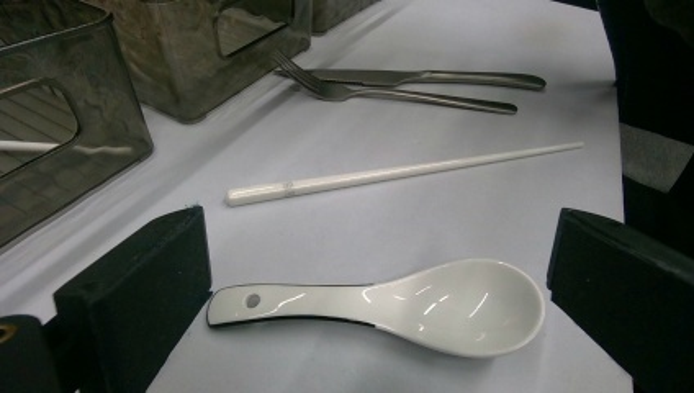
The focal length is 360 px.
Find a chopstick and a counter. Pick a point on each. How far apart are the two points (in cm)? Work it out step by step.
Chopstick: pixel (393, 172), depth ≈ 21.1 cm
Counter: pixel (457, 203), depth ≈ 20.3 cm
Offset in the image plane ≈ 4.0 cm
Depth offset = 21.1 - 20.3 = 0.8 cm
Distance = √(offset in the image plane² + depth offset²) = √(4.0² + 0.8²) = 4.1 cm
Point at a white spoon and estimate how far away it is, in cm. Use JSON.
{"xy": [385, 308], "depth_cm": 14.2}
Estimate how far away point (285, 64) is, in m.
0.272
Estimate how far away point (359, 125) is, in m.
0.246
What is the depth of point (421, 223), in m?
0.190
